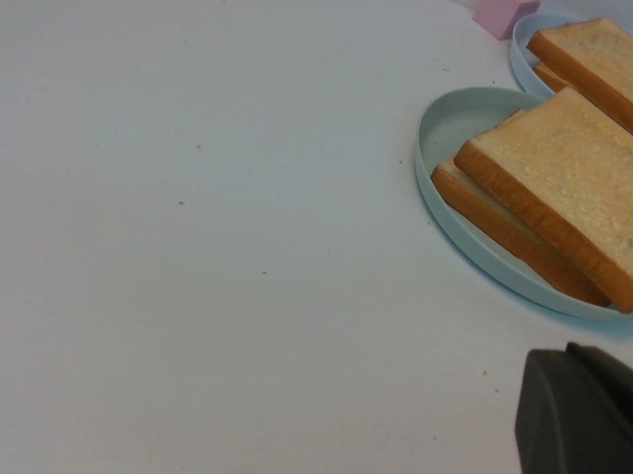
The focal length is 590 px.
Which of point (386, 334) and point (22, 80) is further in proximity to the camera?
point (22, 80)

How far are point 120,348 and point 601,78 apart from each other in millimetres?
370

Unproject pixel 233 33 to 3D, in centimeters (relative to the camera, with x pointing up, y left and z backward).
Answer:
(13.1, 5.3, -38.8)

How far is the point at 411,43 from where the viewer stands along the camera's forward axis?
1.493 ft

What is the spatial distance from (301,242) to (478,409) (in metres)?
0.107

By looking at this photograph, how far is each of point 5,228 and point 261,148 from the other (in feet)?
0.424

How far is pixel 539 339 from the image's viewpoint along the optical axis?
283mm

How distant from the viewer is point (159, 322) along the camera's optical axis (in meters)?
0.230

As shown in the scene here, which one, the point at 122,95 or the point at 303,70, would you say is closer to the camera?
the point at 122,95

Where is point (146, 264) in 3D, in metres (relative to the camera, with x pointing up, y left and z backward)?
(-0.012, 0.070, -0.246)

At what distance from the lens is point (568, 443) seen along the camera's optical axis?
0.087 meters

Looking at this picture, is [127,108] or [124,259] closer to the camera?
[124,259]

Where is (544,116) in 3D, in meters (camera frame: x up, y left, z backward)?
(0.068, -0.129, -0.335)

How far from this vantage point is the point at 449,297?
0.933ft

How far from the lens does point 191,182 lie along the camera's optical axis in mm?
285

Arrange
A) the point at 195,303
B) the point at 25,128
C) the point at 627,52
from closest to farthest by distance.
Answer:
1. the point at 195,303
2. the point at 25,128
3. the point at 627,52

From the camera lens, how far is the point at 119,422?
20.0 cm

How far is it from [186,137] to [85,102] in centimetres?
5.1

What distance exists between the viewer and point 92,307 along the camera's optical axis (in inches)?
8.90

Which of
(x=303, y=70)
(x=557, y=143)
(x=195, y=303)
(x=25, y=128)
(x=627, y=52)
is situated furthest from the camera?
(x=627, y=52)

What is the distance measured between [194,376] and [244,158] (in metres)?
0.127

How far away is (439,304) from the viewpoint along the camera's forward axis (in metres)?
0.280

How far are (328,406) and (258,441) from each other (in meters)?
0.031
